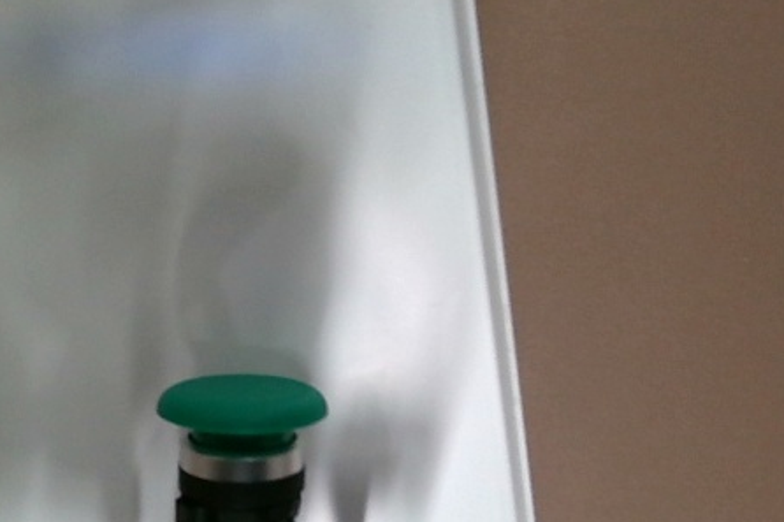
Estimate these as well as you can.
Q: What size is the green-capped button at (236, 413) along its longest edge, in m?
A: Around 0.037 m.
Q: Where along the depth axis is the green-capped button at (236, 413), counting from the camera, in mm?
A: Around 150 mm.
